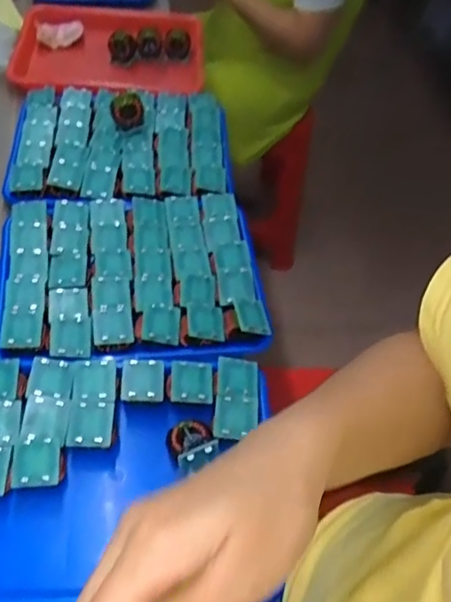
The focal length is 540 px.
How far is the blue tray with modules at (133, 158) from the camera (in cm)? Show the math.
Endpoints: (14, 144), (223, 141)
True size ≈ 32.6 cm
Size in the image = √((223 − 14)² + (144 − 141)²) = 209 px
Depth = focal length × true size ÷ size in the image = 540 × 32.6 ÷ 209 = 84.2 cm
